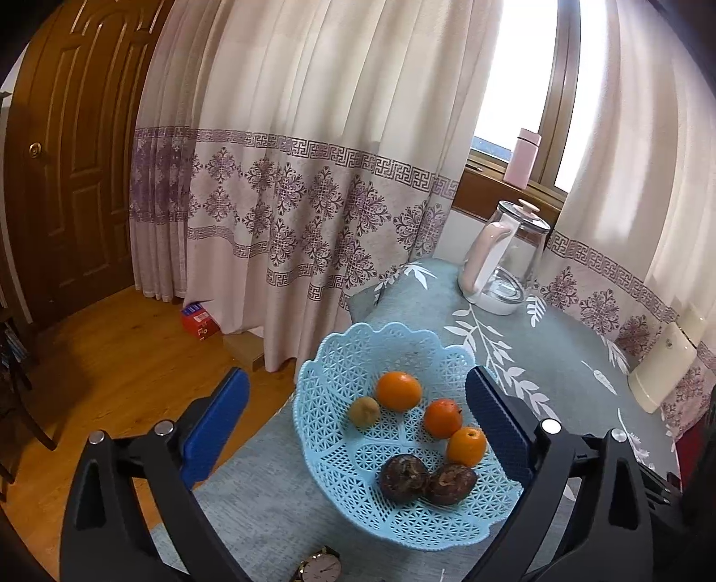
Could you figure out which of the point at [121, 320] and the point at [417, 217] is farther away?

point at [121, 320]

From where this photo was taken, how far away is the point at [293, 326]? Give it in cm.

97.6

Depth reading at the point at [339, 363]? Give it in cm.

24.0

Could you work out the distance between the point at [417, 217] and the point at [460, 167]? Give it in cm.

17.1

how far between the point at [266, 146] and the point at [281, 388]
Give it in cm.

89.7

Find the distance between the point at [460, 167] and the camera. Give it in cm.

58.7

